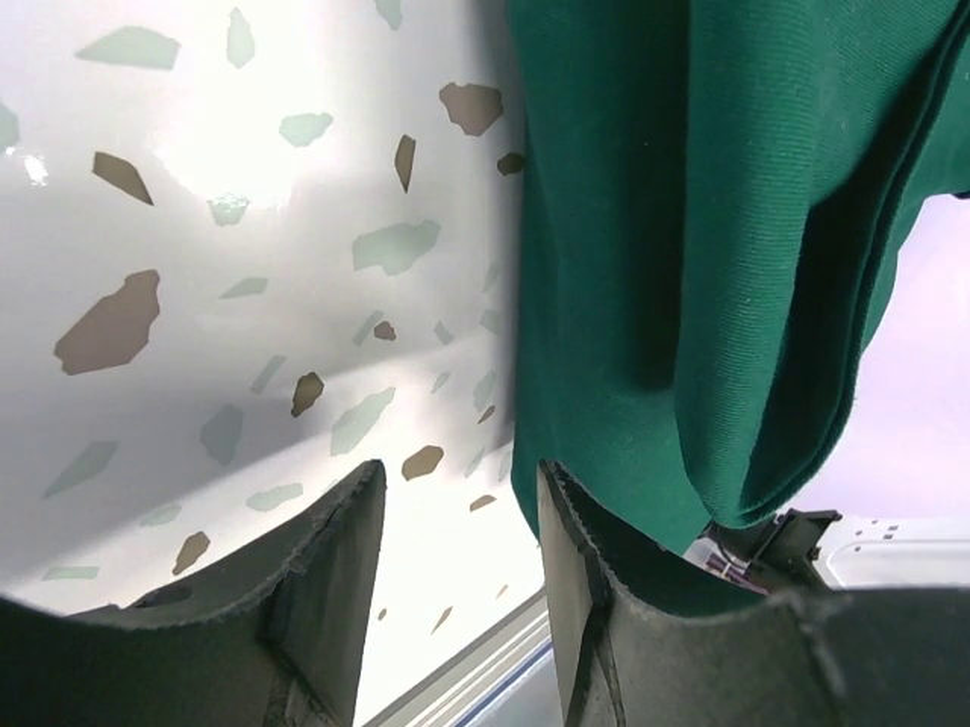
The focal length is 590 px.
How far from the tips of my gripper is the fabric @ (738, 158)?
1. 9.4 cm
2. 13.7 cm
-> 1
